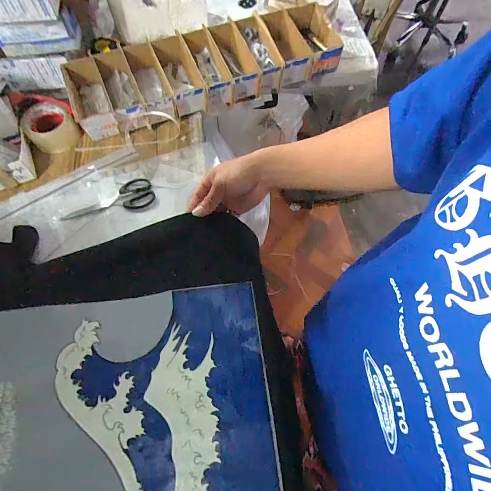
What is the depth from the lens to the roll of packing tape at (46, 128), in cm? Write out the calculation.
Edges: (21, 128), (79, 128)
Physical span across the view ≈ 12.5 cm
Span in the image = 79 − 21 = 58 px
Focal length ≈ 320 px
Depth = focal length × physical span ÷ span in the image = 320 × 12.5 ÷ 58 = 69.0 cm
